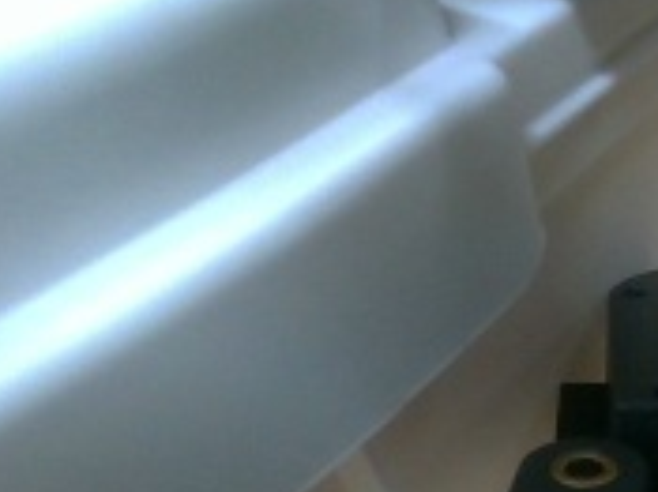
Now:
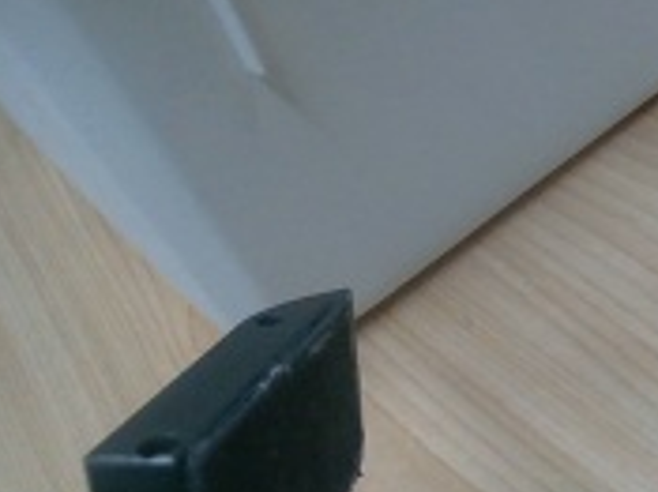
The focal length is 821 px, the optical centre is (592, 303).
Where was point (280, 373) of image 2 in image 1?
on the gripper
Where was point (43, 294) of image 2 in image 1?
out of view
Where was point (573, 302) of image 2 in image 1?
out of view
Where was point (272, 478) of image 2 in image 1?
on the gripper
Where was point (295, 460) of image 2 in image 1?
on the gripper
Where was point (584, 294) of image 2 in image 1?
out of view
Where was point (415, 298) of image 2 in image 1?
out of view
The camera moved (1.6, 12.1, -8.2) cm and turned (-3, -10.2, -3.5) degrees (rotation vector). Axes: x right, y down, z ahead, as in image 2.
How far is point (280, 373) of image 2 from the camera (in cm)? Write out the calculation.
Same point in image 1: it moves with the camera, so can't triangulate
Estimated depth ≈ 7.7 cm
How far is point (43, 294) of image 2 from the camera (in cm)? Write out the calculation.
Same point in image 1: out of view, so can't triangulate
Estimated depth ≈ 22.3 cm
